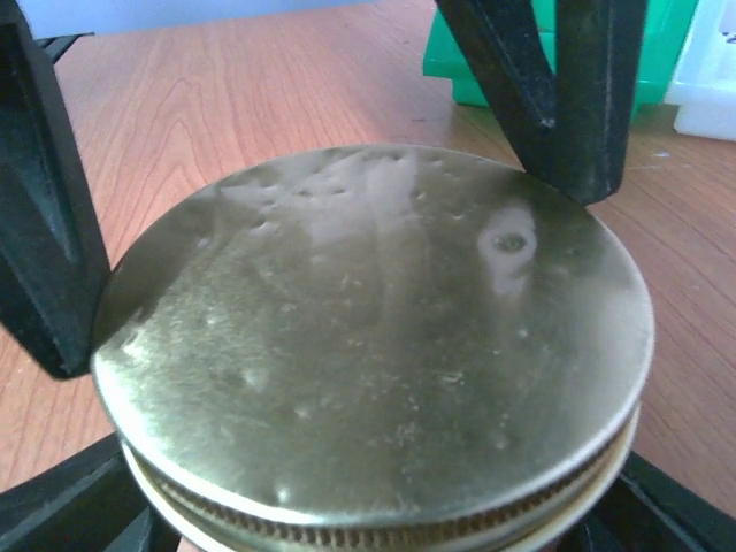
Compute the depth of the spot at x=363, y=98 in camera coordinates. [m]
Answer: 0.299
Compute the depth of the spot at x=562, y=66 in camera coordinates. [m]
Answer: 0.072
Compute the depth of the spot at x=324, y=230 in camera coordinates. [m]
Answer: 0.077
Compute the depth of the spot at x=304, y=316 in camera coordinates. [m]
Answer: 0.062
Compute the depth of the spot at x=303, y=282 in camera coordinates. [m]
Answer: 0.067
Compute the depth of the spot at x=212, y=76 in camera coordinates. [m]
Answer: 0.356
